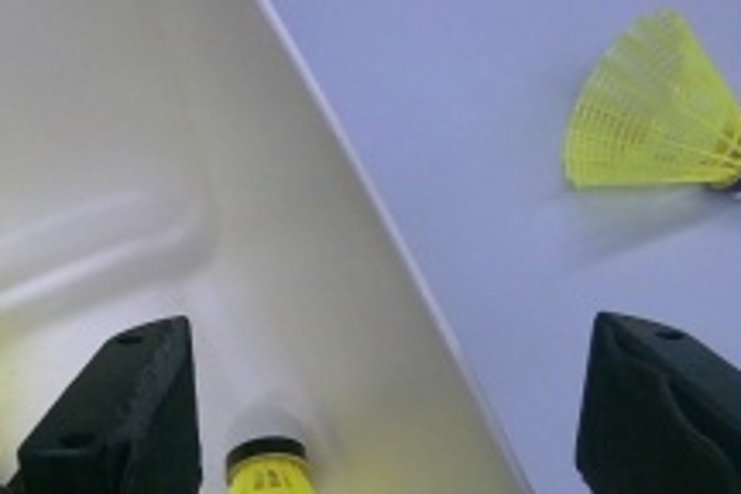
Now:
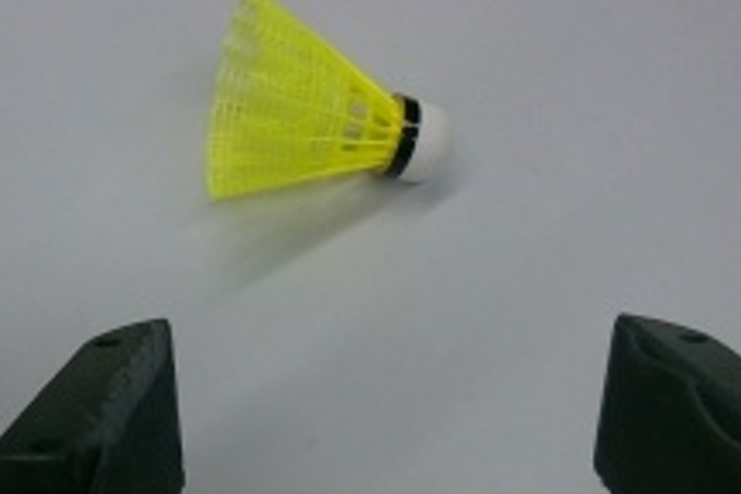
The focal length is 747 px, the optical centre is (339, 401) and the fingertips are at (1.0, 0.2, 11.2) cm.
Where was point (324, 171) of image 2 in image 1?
[672, 178]
